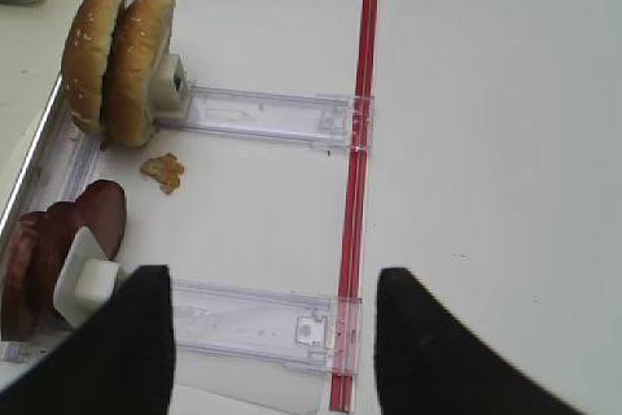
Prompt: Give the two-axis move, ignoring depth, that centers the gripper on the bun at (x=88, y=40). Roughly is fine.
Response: Left: 9cm; up: 1cm

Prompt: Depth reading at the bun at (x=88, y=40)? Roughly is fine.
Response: About 31cm

